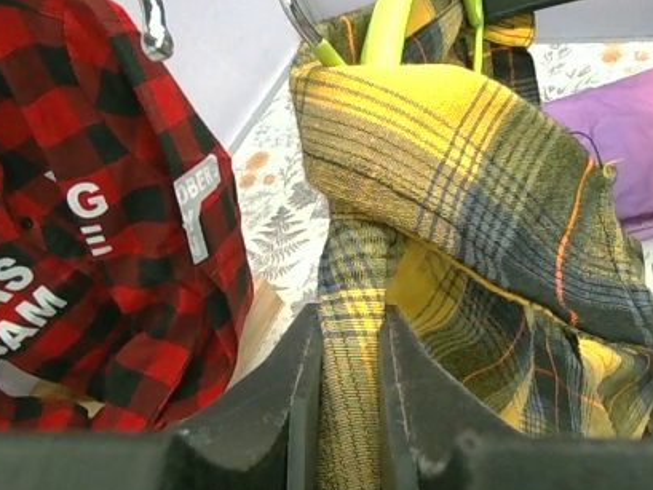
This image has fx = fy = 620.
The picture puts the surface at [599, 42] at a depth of 32 in.
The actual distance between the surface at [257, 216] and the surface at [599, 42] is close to 21 in.
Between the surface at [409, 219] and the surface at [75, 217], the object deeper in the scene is the surface at [75, 217].
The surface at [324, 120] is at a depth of 5 in.
